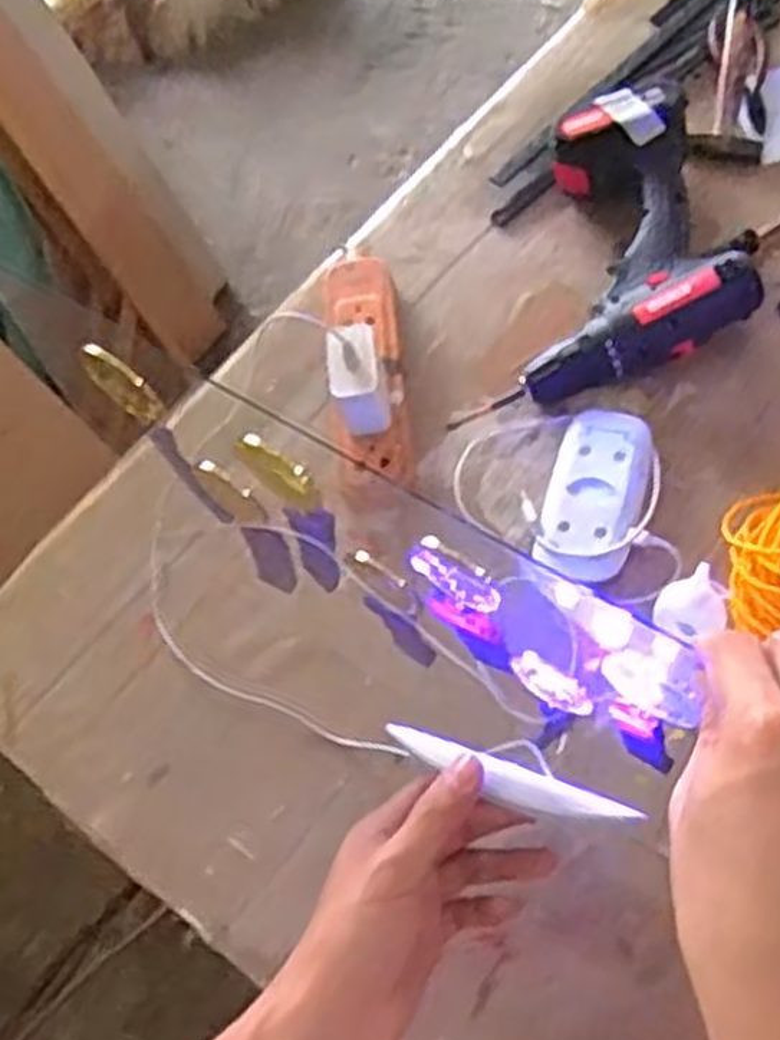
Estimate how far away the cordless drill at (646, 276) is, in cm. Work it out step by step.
Opposite edges: (446, 427), (759, 273)
Actual size ≈ 25.9 cm
Size in pixels = sqrt((759 - 446)^2 + (427 - 273)^2) = 349 px
Focal length ≈ 1090 px
Depth = focal length * actual size / size in pixels = 1090 * 25.9 / 349 = 80.9 cm
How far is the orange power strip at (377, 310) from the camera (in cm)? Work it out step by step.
Opposite edges: (361, 253), (385, 478)
Actual size ≈ 16.5 cm
Size in pixels = sqrt((385 - 361)^2 + (478 - 253)^2) = 226 px
Depth = focal length * actual size / size in pixels = 1090 * 16.5 / 226 = 79.6 cm
